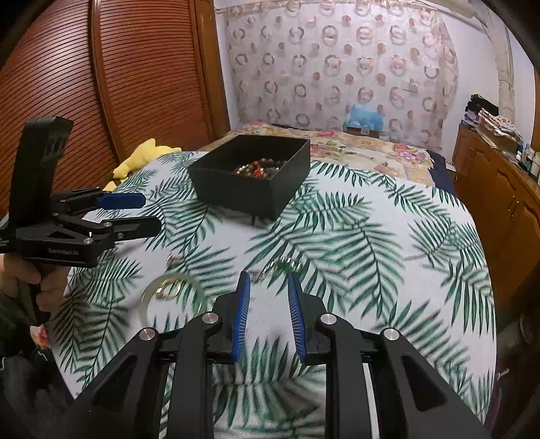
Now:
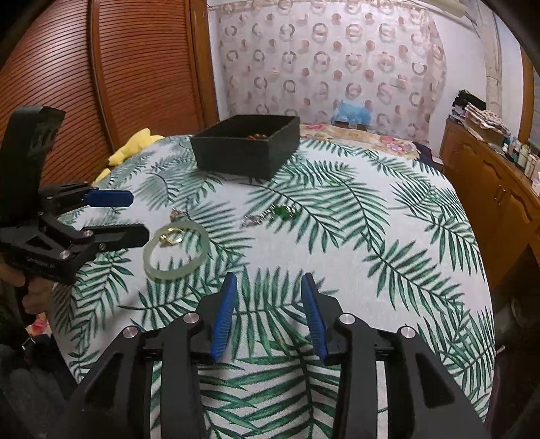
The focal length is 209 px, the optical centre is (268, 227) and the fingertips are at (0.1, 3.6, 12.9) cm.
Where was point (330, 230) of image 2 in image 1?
[338, 291]
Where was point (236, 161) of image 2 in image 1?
[237, 197]
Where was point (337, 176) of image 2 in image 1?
[350, 215]
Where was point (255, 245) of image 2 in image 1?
[254, 308]
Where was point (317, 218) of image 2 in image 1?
[324, 276]
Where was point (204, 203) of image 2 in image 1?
[202, 248]
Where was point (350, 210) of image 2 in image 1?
[363, 263]
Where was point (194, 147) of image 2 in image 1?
[192, 179]
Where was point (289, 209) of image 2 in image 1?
[294, 263]
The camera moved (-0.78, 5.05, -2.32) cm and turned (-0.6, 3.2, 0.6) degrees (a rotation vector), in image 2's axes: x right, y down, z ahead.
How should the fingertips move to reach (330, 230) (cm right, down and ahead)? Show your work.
Match in image 1: (338, 291)
Lens distortion: too large to triangulate
Estimated depth ≈ 19.4 cm
Right of the camera ≈ 5.9 cm
Down from the camera ≈ 0.2 cm
Offset = (right, down, depth) − fingertips = (5.9, 0.2, 19.4) − (0.1, 3.6, 12.9) = (5.8, -3.4, 6.5) cm
Would closing now pinch that exact spot? no
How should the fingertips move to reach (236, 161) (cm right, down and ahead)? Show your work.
Match in image 1: (237, 197)
Lens distortion: too large to triangulate
Estimated depth ≈ 26.5 cm
Right of the camera ≈ -4.4 cm
Down from the camera ≈ -8.9 cm
Offset = (right, down, depth) − fingertips = (-4.4, -8.9, 26.5) − (0.1, 3.6, 12.9) = (-4.5, -12.5, 13.6) cm
Would closing now pinch that exact spot? no
